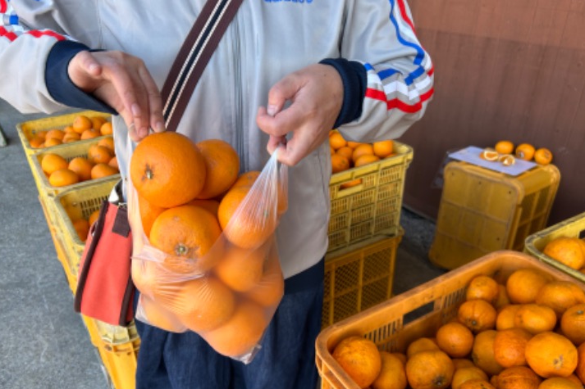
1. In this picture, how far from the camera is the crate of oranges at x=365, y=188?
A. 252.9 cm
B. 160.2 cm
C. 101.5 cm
B. 160.2 cm
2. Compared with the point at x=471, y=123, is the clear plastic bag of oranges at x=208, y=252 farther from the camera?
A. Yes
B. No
B. No
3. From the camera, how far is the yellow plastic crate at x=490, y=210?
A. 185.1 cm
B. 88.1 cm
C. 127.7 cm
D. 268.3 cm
A. 185.1 cm
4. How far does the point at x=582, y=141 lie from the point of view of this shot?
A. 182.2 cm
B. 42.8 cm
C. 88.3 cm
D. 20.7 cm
A. 182.2 cm
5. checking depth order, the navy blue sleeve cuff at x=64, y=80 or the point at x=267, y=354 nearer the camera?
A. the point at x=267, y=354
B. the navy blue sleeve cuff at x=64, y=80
B. the navy blue sleeve cuff at x=64, y=80
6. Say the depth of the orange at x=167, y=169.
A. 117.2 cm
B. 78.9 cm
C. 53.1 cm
B. 78.9 cm
